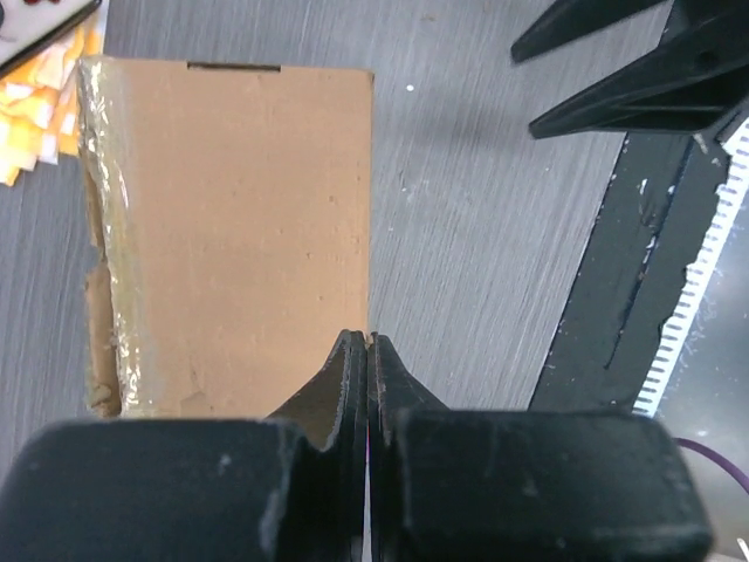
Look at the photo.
<question>In this view, is the box at pixel (227, 170) located to the right of the fingertips? Return a boolean.</question>
<answer>False</answer>
<question>As pictured, are the gripper fingers to the right or the left of the yellow-checked cloth at pixel (38, 93)?</question>
<answer>Right.</answer>
